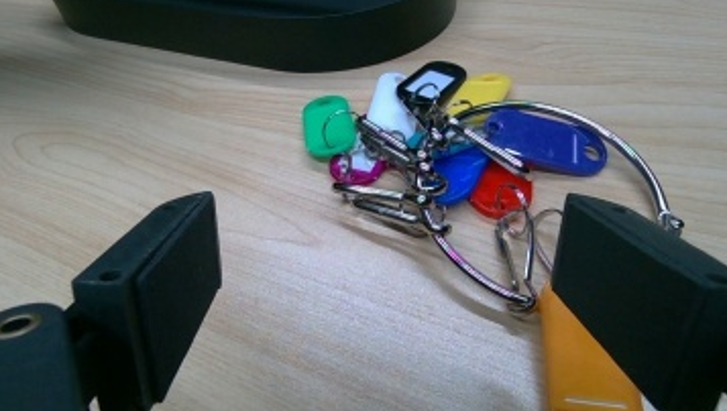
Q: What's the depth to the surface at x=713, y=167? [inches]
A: 6.6 inches
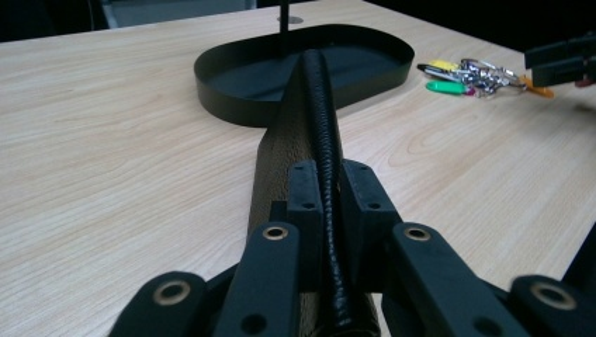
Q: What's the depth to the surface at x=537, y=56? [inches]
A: 14.4 inches
